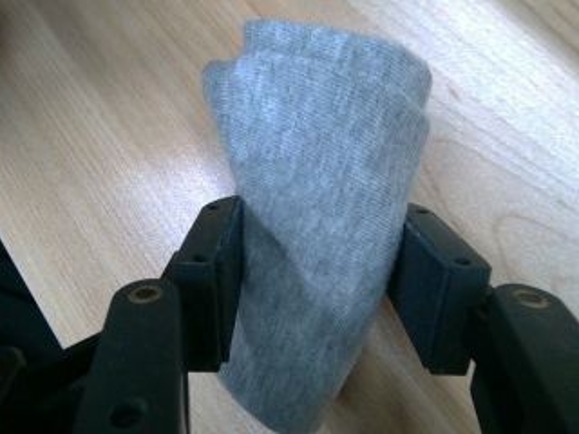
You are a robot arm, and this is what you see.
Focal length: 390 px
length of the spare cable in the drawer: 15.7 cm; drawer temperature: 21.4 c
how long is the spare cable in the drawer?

15.7 cm

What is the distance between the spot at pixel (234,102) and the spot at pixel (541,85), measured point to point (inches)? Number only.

3.4

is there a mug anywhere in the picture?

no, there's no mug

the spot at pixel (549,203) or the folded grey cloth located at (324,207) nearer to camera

folded grey cloth located at (324,207)

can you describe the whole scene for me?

a rolled or folded piece of heather grey fabric sits between two black gripper jaws. below it is a light wooden surface with visible grain, and there's a dark area at the left edge.

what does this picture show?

a black gripper with its jaws on either side of a folded grey fabric item, over a light wood surface.

